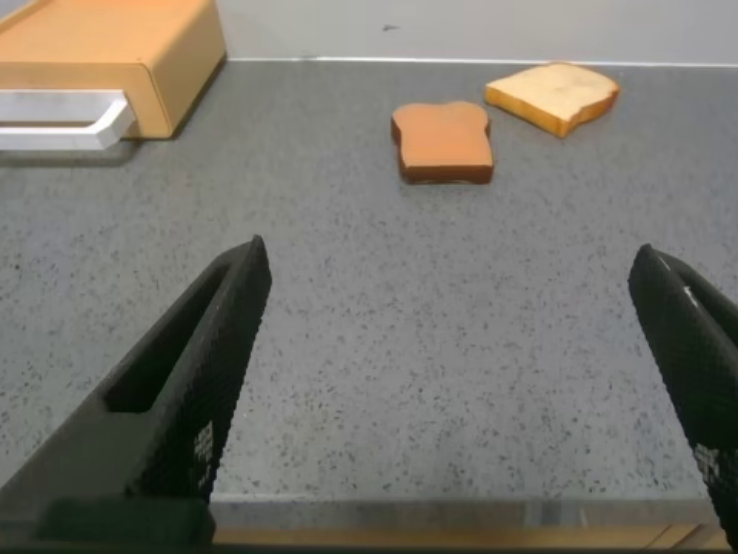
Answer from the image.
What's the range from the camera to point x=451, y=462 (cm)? Around 26.4 centimetres.
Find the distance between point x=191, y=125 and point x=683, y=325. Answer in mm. Around 537 millimetres.
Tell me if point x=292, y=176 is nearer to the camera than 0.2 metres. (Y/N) N.
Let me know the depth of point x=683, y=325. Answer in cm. Around 9.4 centimetres.
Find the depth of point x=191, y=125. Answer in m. Around 0.540 metres.
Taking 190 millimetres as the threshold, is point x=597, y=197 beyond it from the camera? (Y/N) Y.
